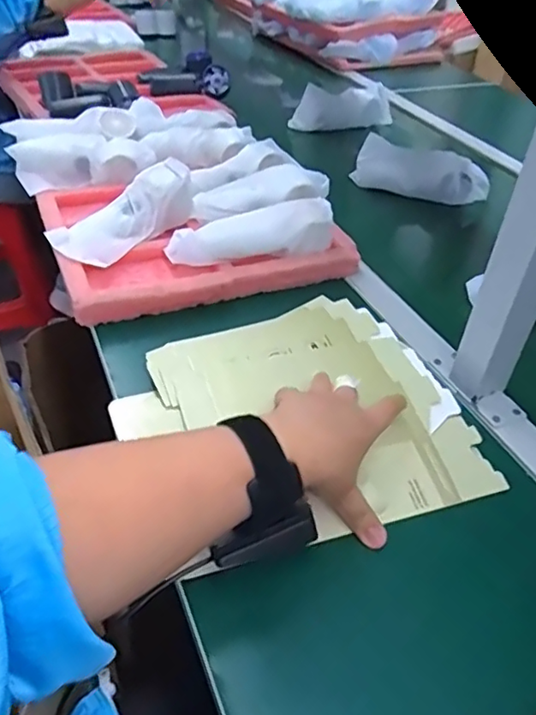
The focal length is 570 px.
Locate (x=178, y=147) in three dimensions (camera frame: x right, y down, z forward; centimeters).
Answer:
(-12.5, -29.2, 80.1)

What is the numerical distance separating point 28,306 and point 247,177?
3.403ft

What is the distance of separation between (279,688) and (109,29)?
141.3 cm

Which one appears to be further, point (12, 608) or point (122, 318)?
point (122, 318)

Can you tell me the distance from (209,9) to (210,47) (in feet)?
0.434

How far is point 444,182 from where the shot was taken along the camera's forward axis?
0.860 m

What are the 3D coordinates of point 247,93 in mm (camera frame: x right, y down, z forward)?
(-62, -811, 1761)

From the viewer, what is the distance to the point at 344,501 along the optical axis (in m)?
0.410

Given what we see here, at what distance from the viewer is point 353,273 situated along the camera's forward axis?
2.270ft

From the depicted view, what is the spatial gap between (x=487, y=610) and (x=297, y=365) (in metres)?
0.251

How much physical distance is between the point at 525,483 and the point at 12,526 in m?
0.386

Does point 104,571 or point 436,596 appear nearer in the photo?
point 104,571

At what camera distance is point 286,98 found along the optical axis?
63.78 inches

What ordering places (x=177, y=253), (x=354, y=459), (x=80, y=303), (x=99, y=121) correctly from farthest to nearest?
1. (x=99, y=121)
2. (x=177, y=253)
3. (x=80, y=303)
4. (x=354, y=459)

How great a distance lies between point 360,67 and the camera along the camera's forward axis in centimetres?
137.8

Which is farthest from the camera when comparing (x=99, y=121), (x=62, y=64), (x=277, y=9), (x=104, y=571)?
(x=277, y=9)

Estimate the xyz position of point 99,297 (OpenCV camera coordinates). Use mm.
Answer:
(-171, -61, 582)

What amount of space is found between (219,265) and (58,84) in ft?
1.833

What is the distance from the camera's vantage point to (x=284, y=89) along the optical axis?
159.6 centimetres

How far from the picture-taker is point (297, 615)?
42.1cm

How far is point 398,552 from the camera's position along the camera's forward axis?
0.435 metres

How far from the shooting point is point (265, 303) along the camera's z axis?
0.651m

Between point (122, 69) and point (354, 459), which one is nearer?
point (354, 459)
